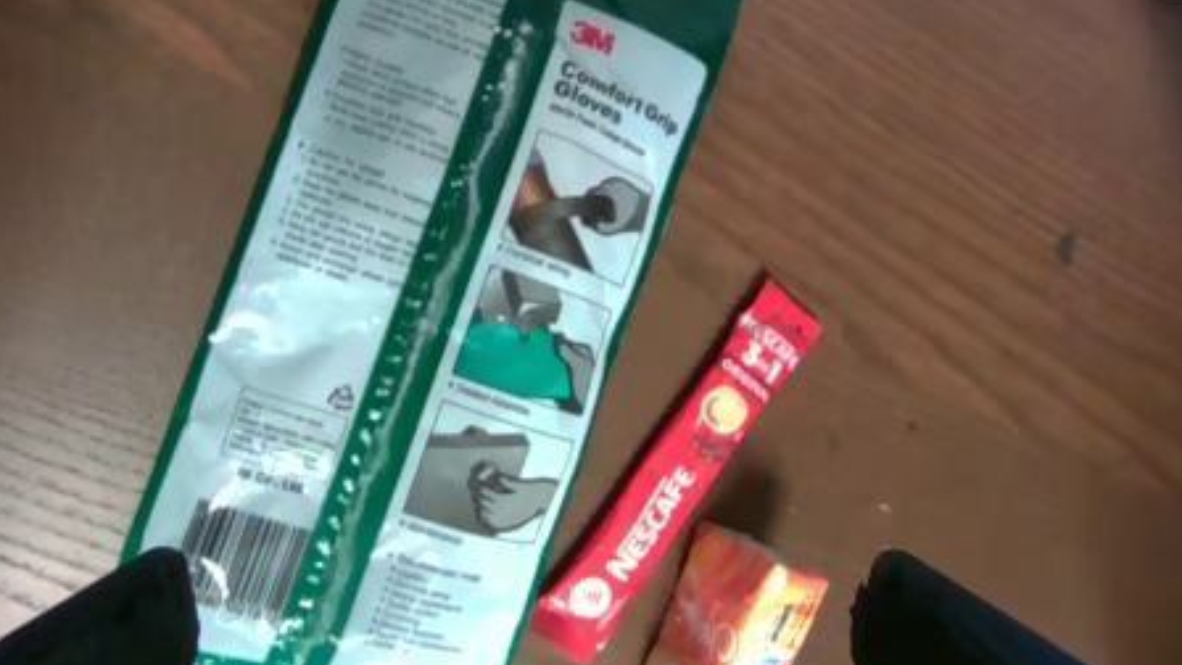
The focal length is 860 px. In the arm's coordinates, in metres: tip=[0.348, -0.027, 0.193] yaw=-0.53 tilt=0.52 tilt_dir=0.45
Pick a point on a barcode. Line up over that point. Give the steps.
Barcode: at (244, 547)
Where the gripper would land: (335, 380)
Error right in the image ≈ -0.029 m
Error up in the image ≈ -0.052 m
Image right, in the arm's axes = (cos(yaw), sin(yaw)) = (cos(-0.53), sin(-0.53)) = (0.863, -0.506)
Image up, in the arm's axes = (-sin(yaw), cos(yaw)) = (0.506, 0.863)
Move = error right × image right + error up × image up = -0.029 × (0.863, -0.506) + (-0.052) × (0.506, 0.863) = (-0.051, -0.030) m
Goal = tip + move = (0.348, -0.027) + (-0.051, -0.030) = (0.297, -0.057) m
Distance to move = √((-0.051)² + (-0.030)²) = 0.059 m
Already lined up (within 0.02 m)? 0.059 ≥ 0.02, so no
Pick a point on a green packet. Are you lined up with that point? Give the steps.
Green packet: at (521, 32)
Where the gripper would land: (335, 380)
Error right in the image ≈ 0.059 m
Error up in the image ≈ 0.115 m
Image right, in the arm's axes = (cos(yaw), sin(yaw)) = (cos(-0.53), sin(-0.53)) = (0.863, -0.506)
Image up, in the arm's axes = (-sin(yaw), cos(yaw)) = (0.506, 0.863)
Move = error right × image right + error up × image up = 0.059 × (0.863, -0.506) + 0.115 × (0.506, 0.863) = (0.109, 0.069) m
Goal = tip + move = (0.348, -0.027) + (0.109, 0.069) = (0.457, 0.042) m
Distance to move = √(0.109² + 0.069²) = 0.129 m
Lined up (within 0.02 m)? 0.129 ≥ 0.02, so no
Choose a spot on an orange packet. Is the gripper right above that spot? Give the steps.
Orange packet: at (742, 605)
Where the gripper would land: (335, 380)
Error right in the image ≈ 0.130 m
Error up in the image ≈ -0.075 m
Image right, in the arm's axes = (cos(yaw), sin(yaw)) = (cos(-0.53), sin(-0.53)) = (0.863, -0.506)
Image up, in the arm's axes = (-sin(yaw), cos(yaw)) = (0.506, 0.863)
Move = error right × image right + error up × image up = 0.130 × (0.863, -0.506) + (-0.075) × (0.506, 0.863) = (0.074, -0.131) m
Goal = tip + move = (0.348, -0.027) + (0.074, -0.131) = (0.422, -0.158) m
Distance to move = √(0.074² + (-0.131)²) = 0.150 m
Lined up (within 0.02 m)? 0.150 ≥ 0.02, so no
